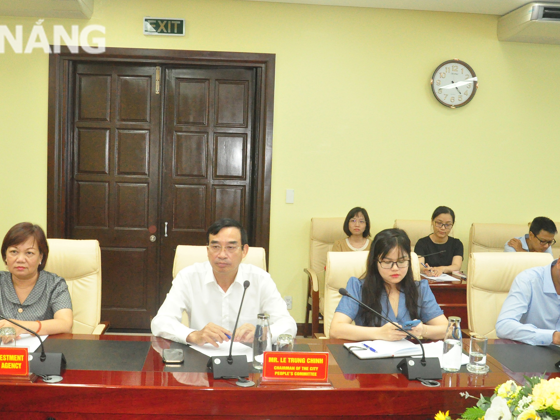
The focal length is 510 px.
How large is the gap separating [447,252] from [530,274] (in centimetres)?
170

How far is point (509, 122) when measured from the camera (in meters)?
4.36

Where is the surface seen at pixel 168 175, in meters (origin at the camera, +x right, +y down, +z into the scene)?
(-0.93, -0.28, 4.28)

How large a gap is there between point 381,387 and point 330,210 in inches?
110

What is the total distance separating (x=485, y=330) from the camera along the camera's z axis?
2.55m

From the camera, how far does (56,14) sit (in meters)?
3.96

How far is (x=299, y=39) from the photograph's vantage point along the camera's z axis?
415cm

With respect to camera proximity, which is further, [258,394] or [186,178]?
[186,178]

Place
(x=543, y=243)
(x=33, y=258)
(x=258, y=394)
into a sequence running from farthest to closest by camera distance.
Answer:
(x=543, y=243) → (x=33, y=258) → (x=258, y=394)

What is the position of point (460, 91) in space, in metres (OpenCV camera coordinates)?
(1.51, -0.99, 4.27)

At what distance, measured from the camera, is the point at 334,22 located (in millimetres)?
4161

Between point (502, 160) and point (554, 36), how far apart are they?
1051 mm

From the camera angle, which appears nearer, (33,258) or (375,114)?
(33,258)

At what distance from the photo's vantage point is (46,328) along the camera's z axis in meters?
2.00

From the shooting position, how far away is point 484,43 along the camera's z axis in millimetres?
4264

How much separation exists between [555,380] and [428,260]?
9.93ft

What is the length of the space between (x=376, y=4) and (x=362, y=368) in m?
3.24

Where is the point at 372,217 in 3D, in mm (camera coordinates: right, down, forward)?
(782, 67, 4318)

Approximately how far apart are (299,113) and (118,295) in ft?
7.05

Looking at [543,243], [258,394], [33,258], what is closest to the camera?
[258,394]

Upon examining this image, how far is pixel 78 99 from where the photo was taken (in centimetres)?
419

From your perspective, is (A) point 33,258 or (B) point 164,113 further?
(B) point 164,113

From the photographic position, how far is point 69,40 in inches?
160
